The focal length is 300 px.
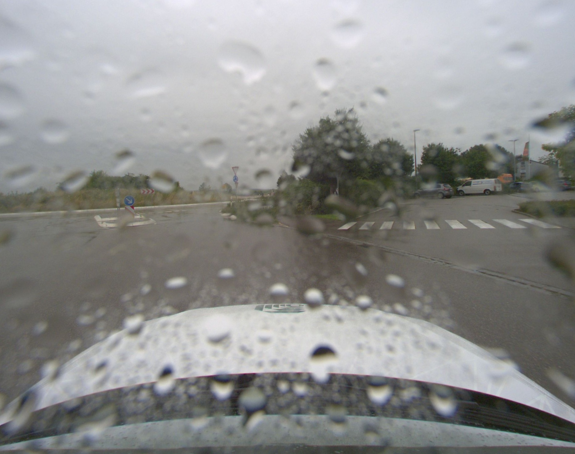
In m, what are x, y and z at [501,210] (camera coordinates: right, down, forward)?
(10.44, -0.88, 15.08)

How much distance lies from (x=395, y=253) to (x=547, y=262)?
2719 millimetres

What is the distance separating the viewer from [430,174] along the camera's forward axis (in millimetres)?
39384

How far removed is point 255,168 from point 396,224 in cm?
1640

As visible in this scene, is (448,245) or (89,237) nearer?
(448,245)

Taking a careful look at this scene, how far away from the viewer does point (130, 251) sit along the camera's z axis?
28.5 feet

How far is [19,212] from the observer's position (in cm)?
2877

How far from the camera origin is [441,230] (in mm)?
10157

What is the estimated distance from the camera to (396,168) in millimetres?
34995

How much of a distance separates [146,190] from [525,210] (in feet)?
112

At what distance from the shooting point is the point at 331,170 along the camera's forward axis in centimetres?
1725

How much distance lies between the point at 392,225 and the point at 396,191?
22129 millimetres

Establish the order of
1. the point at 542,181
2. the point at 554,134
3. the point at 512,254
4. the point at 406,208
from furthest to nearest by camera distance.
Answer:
1. the point at 542,181
2. the point at 406,208
3. the point at 554,134
4. the point at 512,254

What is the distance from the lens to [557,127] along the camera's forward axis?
1237 centimetres

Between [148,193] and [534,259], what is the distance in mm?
35600

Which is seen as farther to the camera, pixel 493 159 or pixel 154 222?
pixel 493 159

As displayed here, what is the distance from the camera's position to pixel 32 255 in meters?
9.15

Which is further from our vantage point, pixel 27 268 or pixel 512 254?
pixel 27 268

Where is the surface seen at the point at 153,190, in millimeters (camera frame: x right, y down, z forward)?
(-16033, -4236, 34689)

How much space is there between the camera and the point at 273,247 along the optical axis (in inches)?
337

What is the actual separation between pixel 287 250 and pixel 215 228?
700 centimetres

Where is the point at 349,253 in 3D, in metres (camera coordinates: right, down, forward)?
(1.50, 0.61, 7.52)

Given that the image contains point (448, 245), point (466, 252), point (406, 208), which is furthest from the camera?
point (406, 208)
